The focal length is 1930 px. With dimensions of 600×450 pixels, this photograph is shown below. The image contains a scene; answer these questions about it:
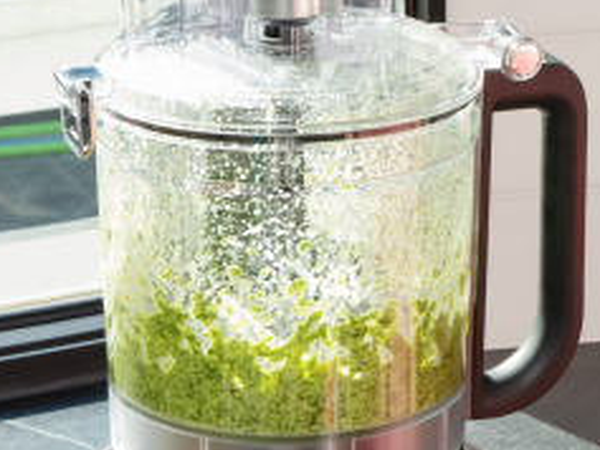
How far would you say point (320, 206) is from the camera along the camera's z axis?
95cm

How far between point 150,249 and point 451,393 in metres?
0.18

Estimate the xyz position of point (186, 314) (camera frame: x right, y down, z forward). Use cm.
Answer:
(-6, 5, 97)

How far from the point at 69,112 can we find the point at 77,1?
2.60ft

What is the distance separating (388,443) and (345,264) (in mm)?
100

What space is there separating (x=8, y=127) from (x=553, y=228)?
2.80 feet

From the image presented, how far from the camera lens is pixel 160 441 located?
997 millimetres

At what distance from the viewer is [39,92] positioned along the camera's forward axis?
1794 mm

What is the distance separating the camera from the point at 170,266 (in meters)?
0.97

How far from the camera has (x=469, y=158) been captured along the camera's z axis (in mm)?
1017

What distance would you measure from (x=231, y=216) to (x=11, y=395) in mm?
787

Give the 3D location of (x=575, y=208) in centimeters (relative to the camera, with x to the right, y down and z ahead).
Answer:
(15, -1, 104)

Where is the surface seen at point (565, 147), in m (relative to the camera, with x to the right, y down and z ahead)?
(0.14, -0.04, 1.03)

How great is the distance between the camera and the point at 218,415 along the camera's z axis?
0.98 metres

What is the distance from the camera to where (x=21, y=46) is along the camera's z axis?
1773 millimetres

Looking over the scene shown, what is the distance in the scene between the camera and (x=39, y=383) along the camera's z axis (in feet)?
5.58

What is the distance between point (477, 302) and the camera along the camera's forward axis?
1.06m

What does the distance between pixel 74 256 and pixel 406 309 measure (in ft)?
2.90
